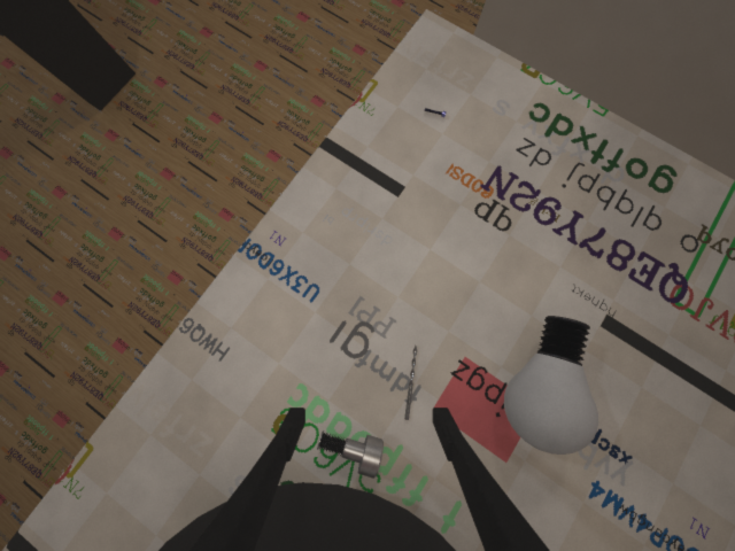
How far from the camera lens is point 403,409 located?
0.209 m

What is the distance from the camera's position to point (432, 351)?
0.216 metres

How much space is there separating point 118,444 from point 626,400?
35.8 centimetres

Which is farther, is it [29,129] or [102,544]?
[29,129]

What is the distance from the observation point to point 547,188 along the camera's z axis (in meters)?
0.237

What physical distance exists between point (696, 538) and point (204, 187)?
4.084ft

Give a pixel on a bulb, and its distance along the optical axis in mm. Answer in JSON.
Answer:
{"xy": [554, 392], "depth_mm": 168}

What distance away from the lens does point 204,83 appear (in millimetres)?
1104

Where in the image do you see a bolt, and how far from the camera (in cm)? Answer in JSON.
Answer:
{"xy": [356, 451], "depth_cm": 18.9}

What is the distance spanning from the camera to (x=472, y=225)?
9.14 inches

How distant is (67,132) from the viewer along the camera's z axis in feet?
3.516

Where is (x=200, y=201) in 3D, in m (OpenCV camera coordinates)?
(-0.579, -0.257, 1.025)

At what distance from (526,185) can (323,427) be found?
241 mm

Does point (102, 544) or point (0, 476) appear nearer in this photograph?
point (102, 544)

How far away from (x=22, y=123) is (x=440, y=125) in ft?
5.310

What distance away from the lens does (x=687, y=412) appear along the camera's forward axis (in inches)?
8.19

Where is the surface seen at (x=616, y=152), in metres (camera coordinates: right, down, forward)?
(0.204, -0.101, 0.242)

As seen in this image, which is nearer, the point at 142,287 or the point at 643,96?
the point at 643,96

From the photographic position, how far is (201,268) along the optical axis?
38.76 inches
